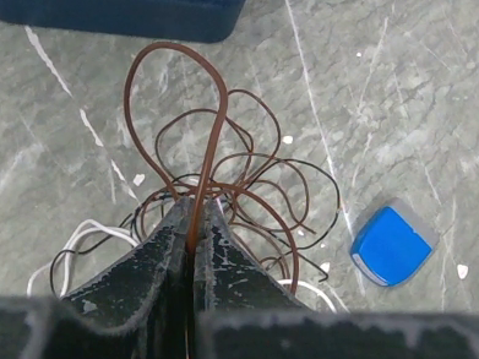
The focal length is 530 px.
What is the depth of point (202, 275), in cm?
9.0
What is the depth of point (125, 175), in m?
0.36
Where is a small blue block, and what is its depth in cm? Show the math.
Position in the image: (391, 249)
Edge pixels: (367, 221), (416, 270)
Apparent size = √((416 - 367)² + (270 - 221)²) = 69 px
Physical size ≈ 4.5 cm
Depth = focal length × physical size / apparent size = 530 × 4.5 / 69 = 34.6 cm
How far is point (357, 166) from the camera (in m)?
0.39
